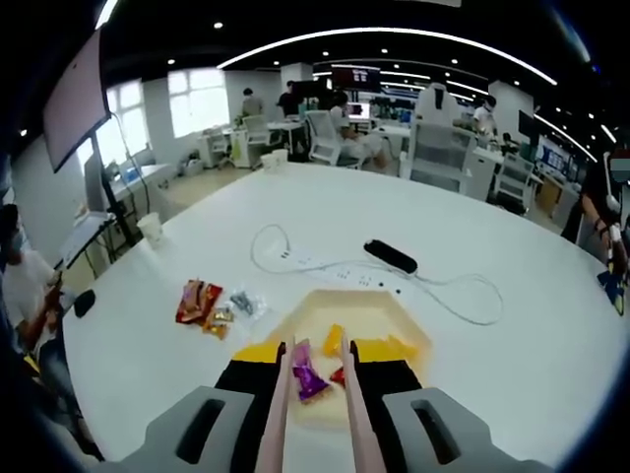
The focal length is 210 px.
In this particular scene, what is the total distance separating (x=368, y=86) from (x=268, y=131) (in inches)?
69.89

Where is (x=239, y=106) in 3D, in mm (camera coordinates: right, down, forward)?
(-2083, -3644, 4381)

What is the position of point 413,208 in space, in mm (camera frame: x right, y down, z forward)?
(284, -106, 568)

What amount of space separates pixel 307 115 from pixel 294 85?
6.719ft

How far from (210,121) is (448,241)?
5.44 metres

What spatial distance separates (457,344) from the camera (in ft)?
0.79

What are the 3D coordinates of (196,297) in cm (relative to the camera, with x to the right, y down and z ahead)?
(-20.5, 8.9, 30.0)

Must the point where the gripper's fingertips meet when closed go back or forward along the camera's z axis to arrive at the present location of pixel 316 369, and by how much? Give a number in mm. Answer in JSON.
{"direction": "forward", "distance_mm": 103}

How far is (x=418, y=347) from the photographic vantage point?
9.17 inches

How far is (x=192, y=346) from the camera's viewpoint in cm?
25.6

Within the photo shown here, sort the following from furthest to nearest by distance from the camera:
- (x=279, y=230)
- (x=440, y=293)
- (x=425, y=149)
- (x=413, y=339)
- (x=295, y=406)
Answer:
1. (x=425, y=149)
2. (x=279, y=230)
3. (x=440, y=293)
4. (x=413, y=339)
5. (x=295, y=406)

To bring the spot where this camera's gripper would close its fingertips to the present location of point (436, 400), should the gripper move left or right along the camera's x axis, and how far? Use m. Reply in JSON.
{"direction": "right", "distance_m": 0.028}

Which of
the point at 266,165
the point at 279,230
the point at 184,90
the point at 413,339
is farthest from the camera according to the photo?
the point at 184,90

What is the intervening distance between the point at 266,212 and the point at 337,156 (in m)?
1.47

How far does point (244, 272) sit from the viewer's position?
38.8 centimetres

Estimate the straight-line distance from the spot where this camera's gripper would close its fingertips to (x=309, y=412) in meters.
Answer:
0.14

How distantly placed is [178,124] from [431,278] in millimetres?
5207

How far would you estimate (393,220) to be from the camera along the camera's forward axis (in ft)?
1.70

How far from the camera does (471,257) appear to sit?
1.275 ft

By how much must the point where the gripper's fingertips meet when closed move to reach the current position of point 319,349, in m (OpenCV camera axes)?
(-0.010, 0.086, 0.128)

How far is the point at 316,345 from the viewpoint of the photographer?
0.26 metres

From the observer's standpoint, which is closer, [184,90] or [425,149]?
[425,149]

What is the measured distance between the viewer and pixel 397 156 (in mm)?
2171

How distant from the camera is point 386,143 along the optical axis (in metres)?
2.12

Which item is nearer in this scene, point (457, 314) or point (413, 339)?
point (413, 339)

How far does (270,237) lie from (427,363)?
0.40 m

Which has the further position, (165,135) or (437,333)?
(165,135)
